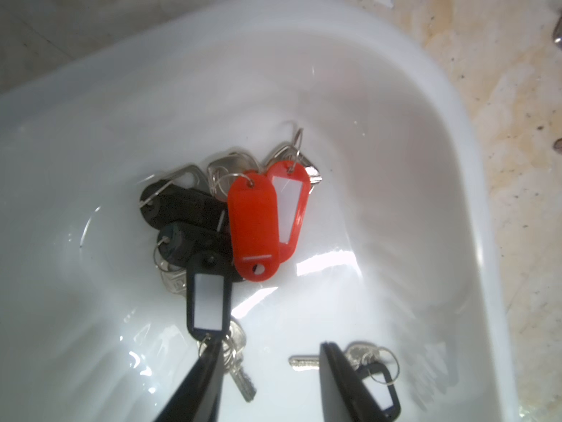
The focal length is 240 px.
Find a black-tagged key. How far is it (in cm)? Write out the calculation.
Location: (208, 268)
Opposite edges: (186, 295), (230, 295)
Apparent size = 230 - 186 = 44 px
Actual size ~ 2.1 cm
Distance from the camera = focal length * actual size / apparent size = 240 * 2.1 / 44 = 11.5 cm
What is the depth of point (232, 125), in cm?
11.0
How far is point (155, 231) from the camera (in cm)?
11.7
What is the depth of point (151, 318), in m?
0.128
